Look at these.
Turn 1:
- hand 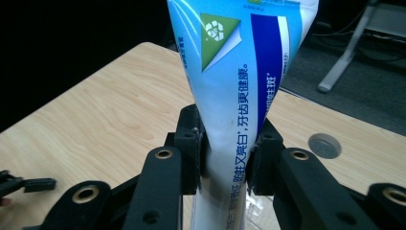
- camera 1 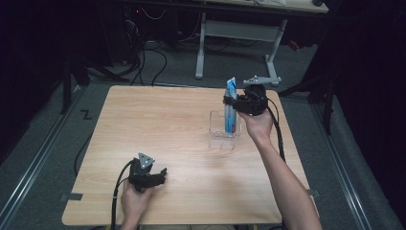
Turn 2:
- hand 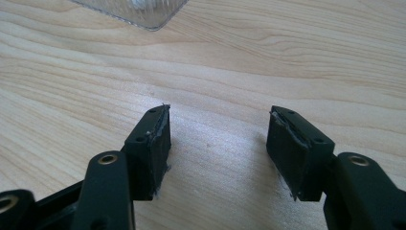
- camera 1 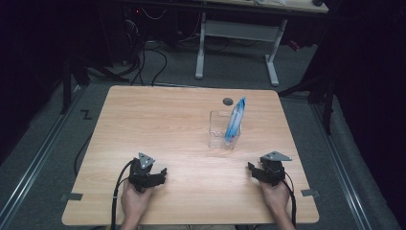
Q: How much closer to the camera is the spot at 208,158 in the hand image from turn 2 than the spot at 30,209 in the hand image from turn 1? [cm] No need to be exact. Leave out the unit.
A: 22
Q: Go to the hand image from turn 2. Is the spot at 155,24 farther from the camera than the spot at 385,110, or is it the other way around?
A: spot at 155,24
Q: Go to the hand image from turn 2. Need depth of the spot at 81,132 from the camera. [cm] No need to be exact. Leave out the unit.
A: 11
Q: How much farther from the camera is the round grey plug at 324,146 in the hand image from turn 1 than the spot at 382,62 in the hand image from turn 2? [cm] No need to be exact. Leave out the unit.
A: 21
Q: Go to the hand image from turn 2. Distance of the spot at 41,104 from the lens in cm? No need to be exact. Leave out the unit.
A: 12
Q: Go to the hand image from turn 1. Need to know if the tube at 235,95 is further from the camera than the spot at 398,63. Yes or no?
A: no
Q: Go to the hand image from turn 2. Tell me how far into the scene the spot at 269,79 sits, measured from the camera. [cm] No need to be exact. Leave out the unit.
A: 13
